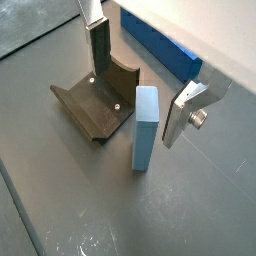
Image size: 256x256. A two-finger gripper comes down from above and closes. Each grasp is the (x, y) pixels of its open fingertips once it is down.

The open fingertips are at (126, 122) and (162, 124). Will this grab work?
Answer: Yes

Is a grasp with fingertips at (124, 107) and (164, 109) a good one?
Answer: Yes

